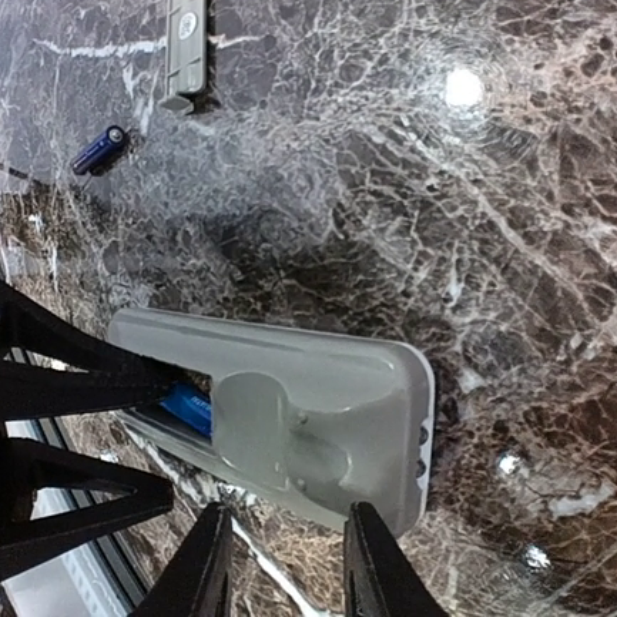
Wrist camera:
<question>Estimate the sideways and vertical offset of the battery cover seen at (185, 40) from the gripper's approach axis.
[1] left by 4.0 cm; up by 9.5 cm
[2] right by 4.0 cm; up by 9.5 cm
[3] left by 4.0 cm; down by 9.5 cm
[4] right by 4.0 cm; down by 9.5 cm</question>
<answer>1</answer>
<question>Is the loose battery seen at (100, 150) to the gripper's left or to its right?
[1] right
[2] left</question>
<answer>2</answer>
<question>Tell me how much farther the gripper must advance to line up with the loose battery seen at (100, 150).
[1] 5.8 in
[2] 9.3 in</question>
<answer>1</answer>
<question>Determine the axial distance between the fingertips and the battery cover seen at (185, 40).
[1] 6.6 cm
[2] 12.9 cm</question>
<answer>2</answer>
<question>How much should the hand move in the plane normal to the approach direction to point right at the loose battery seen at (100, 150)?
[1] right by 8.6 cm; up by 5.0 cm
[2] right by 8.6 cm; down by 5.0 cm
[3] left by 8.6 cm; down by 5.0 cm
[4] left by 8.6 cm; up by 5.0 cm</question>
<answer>4</answer>
